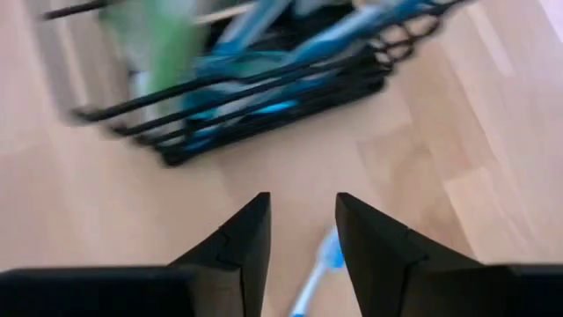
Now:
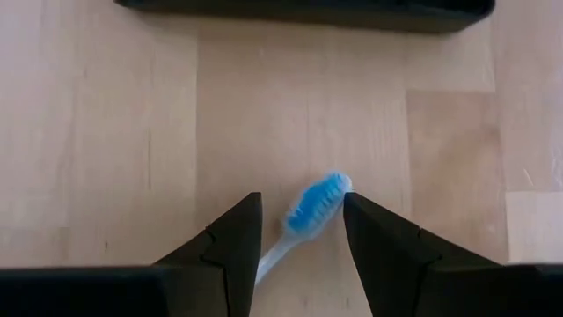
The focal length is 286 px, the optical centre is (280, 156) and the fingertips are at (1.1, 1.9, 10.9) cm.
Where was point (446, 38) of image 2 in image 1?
[370, 98]
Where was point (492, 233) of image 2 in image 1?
[443, 213]
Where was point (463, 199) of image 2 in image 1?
[417, 198]
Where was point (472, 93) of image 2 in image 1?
[400, 128]
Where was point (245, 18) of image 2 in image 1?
[244, 139]
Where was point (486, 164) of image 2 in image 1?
[423, 168]
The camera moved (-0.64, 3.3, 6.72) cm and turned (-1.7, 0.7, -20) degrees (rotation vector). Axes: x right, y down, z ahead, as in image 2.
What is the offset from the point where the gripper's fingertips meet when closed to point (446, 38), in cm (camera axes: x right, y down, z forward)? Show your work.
Same point in image 1: (370, 98)
Lens distortion: small
Without the rotation = (370, 98) rotated by (1.7, -0.7, 20) degrees = (383, 123)
Disparity in y = 123 − 38 = 85 px
Pixels from centre = 123 − 156 = -33 px
Depth = (focal length × move down − pixels from centre × move ahead) / disparity = (286 × 3.3 − (-33) × 6.72) / 85 = (943.8 − (-221.76)) / 85 = 1165.56 / 85 = 13.7 cm
Right of the camera = (x − centre x) × depth / focal length = (446 − 280) × 13.7 / 286 = 8.0 cm
Down from the camera = (y − centre y) × depth / focal length = (38 − 156) × 13.7 / 286 = -5.7 cm
From the fingertips = (right, down, depth) − fingertips = (8.0, -5.7, 13.7) − (1.1, 1.9, 10.9) = (6.9, -7.6, 2.8) cm
If I closed now, would that point be between the fingertips? no
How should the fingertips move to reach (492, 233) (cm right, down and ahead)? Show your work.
Same point in image 1: (443, 213)
Lens distortion: small
Without the rotation = (443, 213) rotated by (1.7, -0.7, 20) degrees = (410, 255)
Disparity in x = 410 − 492 = -82 px
Pixels from centre = 410 − 280 = 130 px
Depth = (focal length × move right − pixels from centre × move ahead) / disparity = (286 × (-0.64) − 130 × 6.72) / (-82) = (-183.04 − 873.6) / (-82) = -1056.64 / (-82) = 12.9 cm
Right of the camera ≈ 9.7 cm
Down from the camera ≈ 3.6 cm
From the fingertips = (right, down, depth) − fingertips = (9.7, 3.6, 12.9) − (1.1, 1.9, 10.9) = (8.6, 1.7, 2.0) cm
If I closed now, would that point be between the fingertips? no
